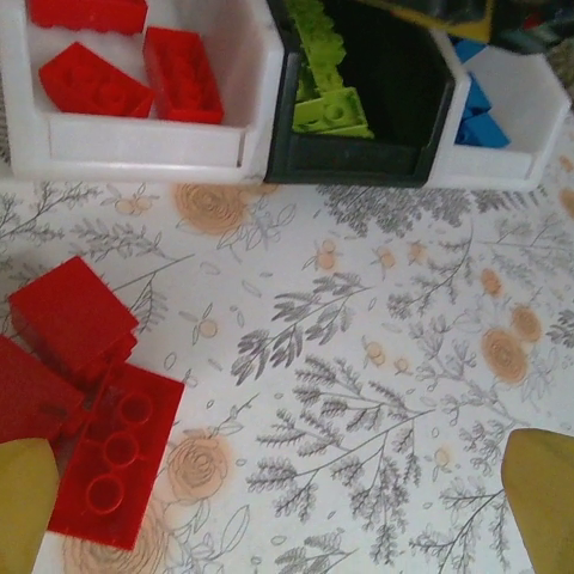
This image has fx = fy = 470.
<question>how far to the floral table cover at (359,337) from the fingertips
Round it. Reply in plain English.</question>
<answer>The Euclidean distance from the gripper fingertips to the floral table cover at (359,337) is 0.18 m.</answer>
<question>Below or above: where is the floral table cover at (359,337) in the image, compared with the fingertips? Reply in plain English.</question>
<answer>In the image, the floral table cover at (359,337) is above the fingertips.</answer>
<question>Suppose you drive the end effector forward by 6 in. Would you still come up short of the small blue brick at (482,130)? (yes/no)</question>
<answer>Yes.</answer>
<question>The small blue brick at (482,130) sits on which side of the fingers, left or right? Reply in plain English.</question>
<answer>To grasp the small blue brick at (482,130), the jaws have to slide right.</answer>
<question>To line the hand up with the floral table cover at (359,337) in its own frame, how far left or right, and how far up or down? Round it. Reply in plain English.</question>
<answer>Aligning the claw with the floral table cover at (359,337) in the end effector's frame takes 0.05 m to the right and 0.07 m down.</answer>
